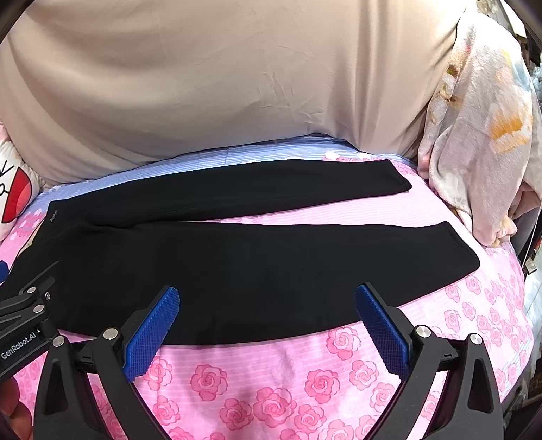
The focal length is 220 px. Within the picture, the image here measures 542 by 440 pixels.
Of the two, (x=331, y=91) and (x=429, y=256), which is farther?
(x=331, y=91)

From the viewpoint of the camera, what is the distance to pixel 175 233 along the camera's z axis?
0.30 metres

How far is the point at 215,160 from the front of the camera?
0.50 m

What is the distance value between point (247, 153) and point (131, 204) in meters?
0.30

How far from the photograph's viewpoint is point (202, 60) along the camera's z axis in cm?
30.5

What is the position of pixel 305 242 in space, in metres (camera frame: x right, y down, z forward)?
(0.048, 0.032, 0.298)

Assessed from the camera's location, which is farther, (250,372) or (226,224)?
(226,224)

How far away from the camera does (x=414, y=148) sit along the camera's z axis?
1.728ft

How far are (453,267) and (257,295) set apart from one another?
1.026 feet

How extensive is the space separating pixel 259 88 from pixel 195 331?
426mm

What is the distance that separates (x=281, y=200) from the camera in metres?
0.36

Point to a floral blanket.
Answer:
(478,130)

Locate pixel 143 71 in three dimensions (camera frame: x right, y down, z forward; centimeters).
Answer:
(-23.9, -28.3, 28.5)

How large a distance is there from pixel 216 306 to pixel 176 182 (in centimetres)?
28.5

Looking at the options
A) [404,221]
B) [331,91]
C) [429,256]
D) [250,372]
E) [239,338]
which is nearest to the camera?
[250,372]

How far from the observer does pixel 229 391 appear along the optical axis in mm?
155

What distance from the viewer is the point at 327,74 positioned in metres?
0.39

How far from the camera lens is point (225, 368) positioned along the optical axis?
0.571 feet
